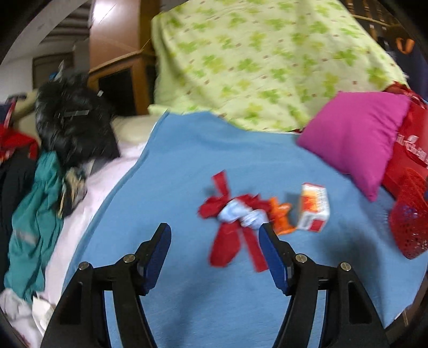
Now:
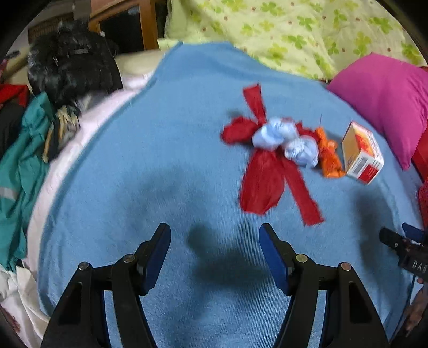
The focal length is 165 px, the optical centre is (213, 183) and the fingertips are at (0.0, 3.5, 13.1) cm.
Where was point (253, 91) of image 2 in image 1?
[220, 177]
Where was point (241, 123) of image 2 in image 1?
[212, 202]
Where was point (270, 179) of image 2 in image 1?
[231, 242]
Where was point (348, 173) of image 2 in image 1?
[298, 227]
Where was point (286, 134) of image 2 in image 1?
[240, 212]
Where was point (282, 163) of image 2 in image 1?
[240, 230]
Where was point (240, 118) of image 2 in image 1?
[211, 198]
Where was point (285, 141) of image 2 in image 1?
[240, 217]
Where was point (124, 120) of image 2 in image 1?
[126, 193]
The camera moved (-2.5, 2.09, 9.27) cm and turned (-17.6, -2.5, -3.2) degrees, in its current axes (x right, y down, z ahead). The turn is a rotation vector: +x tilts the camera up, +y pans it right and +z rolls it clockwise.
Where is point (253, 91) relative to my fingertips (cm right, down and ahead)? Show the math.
In image 1: (220, 177)
Lens distortion: too large to triangulate
Depth ≈ 18.1 cm
Right of the camera ≈ 5.1 cm
Down from the camera ≈ -11.6 cm
Offset = (right, down, depth) - fingertips = (5.1, -11.6, 18.1) - (0.0, 3.5, 13.1) = (5.1, -15.1, 5.0) cm
Between the fingers? no
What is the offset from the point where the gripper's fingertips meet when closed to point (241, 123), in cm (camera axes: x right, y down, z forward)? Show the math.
In image 1: (212, 202)
Lens distortion: too large to triangulate
Depth ≈ 20.2 cm
Right of the camera ≈ 3.8 cm
Down from the camera ≈ -7.8 cm
Offset = (right, down, depth) - fingertips = (3.8, -7.8, 20.2) - (0.0, 3.5, 13.1) = (3.8, -11.3, 7.1) cm
Between the fingers? no
